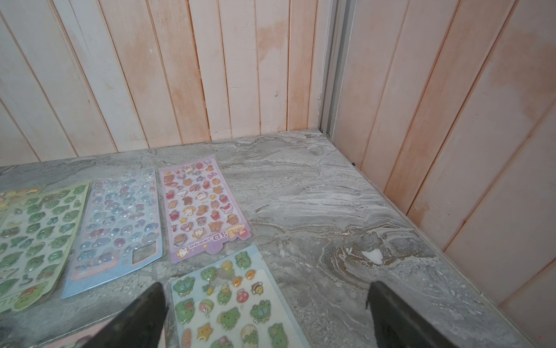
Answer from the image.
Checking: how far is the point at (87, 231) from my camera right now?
roughly 26.2 cm
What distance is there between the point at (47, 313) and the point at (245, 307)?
roughly 18.9 cm
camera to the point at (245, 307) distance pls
roughly 19.5 cm
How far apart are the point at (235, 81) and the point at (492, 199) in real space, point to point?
roughly 42.3 cm
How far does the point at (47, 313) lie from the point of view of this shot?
roughly 18.7 cm
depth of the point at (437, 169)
roughly 28.8 cm
